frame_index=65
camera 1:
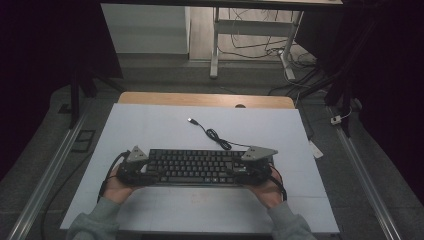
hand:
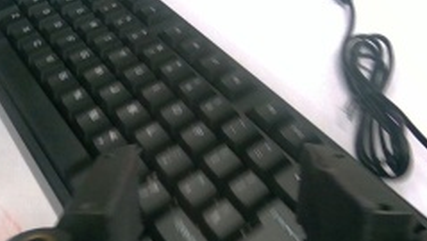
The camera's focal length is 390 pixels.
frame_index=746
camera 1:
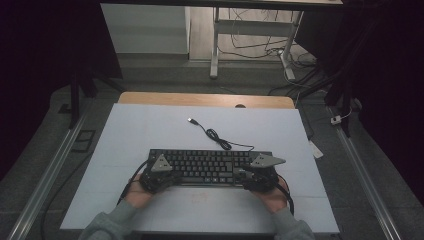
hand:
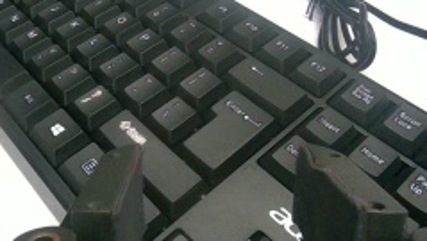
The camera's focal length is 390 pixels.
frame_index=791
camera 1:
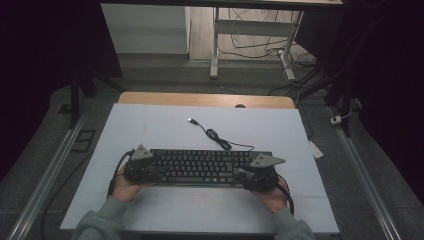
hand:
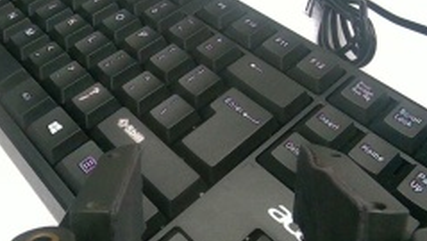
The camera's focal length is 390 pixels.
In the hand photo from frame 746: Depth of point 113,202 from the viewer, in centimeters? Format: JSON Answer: {"estimate_cm": 7}
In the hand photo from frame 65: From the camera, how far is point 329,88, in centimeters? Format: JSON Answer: {"estimate_cm": 26}
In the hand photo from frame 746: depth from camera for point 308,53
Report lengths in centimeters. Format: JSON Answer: {"estimate_cm": 18}
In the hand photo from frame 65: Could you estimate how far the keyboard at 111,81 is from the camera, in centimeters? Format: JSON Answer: {"estimate_cm": 22}
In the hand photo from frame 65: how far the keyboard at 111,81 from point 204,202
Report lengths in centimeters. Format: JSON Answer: {"estimate_cm": 9}
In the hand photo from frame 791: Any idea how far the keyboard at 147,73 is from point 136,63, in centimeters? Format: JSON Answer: {"estimate_cm": 1}
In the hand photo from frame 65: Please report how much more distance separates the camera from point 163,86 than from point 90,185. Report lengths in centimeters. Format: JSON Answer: {"estimate_cm": 14}
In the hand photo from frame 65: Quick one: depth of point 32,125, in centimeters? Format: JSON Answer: {"estimate_cm": 20}
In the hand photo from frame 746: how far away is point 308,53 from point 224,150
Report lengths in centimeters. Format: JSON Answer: {"estimate_cm": 7}
